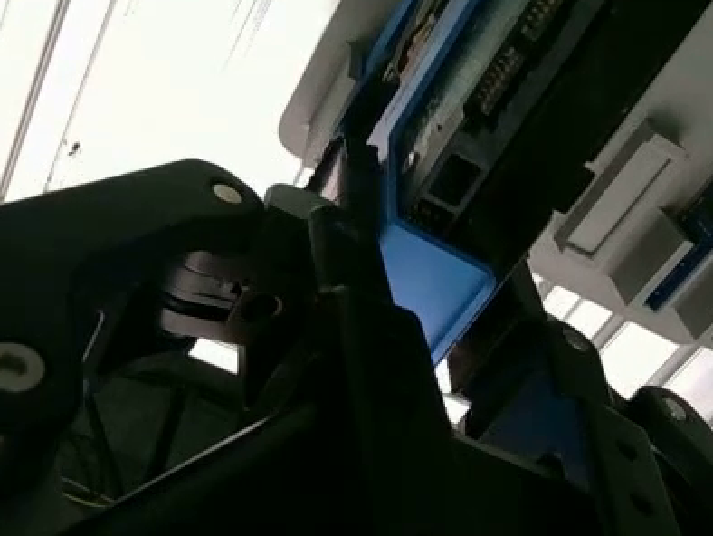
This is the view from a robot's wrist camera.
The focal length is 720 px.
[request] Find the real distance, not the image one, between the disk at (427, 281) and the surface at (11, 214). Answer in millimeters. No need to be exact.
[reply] 64mm
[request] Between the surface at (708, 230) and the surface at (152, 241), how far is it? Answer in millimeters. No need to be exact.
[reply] 236mm
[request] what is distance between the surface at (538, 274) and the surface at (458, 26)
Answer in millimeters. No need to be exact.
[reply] 182mm
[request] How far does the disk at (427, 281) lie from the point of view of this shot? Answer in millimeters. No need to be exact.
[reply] 121mm
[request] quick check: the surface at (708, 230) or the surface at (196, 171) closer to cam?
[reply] the surface at (196, 171)
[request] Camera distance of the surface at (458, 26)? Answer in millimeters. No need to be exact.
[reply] 134mm
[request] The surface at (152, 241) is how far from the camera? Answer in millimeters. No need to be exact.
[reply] 92mm
